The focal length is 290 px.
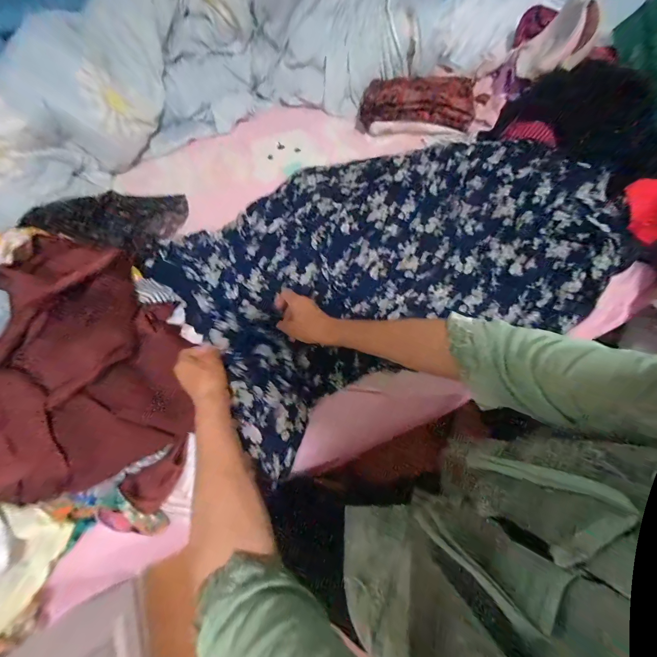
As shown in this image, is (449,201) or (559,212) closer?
(559,212)

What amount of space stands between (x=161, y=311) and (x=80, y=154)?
48.8cm

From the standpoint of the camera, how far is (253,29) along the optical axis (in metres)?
0.758

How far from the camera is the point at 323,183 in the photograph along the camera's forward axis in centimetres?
72.0

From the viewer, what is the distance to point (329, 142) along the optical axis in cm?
80.6

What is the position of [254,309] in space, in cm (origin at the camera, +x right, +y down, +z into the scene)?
(-14.6, -3.8, 57.5)

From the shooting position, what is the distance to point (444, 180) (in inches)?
26.98

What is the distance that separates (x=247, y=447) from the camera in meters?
0.487

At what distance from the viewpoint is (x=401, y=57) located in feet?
2.488

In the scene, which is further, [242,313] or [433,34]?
[433,34]

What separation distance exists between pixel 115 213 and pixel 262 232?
1.081ft

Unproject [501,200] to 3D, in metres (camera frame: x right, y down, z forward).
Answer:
(0.372, -0.275, 0.629)

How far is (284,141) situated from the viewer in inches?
31.50

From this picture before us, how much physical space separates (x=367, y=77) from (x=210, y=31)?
1.376 ft

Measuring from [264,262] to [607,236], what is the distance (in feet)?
2.158

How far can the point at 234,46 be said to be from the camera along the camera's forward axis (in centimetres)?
78.6

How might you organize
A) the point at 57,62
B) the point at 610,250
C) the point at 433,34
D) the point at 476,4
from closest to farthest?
the point at 610,250, the point at 57,62, the point at 433,34, the point at 476,4

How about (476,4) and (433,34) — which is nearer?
(433,34)

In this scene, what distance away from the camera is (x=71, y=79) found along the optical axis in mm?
620

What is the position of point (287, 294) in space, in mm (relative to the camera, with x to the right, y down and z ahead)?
(-70, -59, 506)

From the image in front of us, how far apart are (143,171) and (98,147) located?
10.3cm

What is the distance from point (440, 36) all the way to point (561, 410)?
931mm

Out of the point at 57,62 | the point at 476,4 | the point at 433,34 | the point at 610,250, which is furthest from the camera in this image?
the point at 476,4
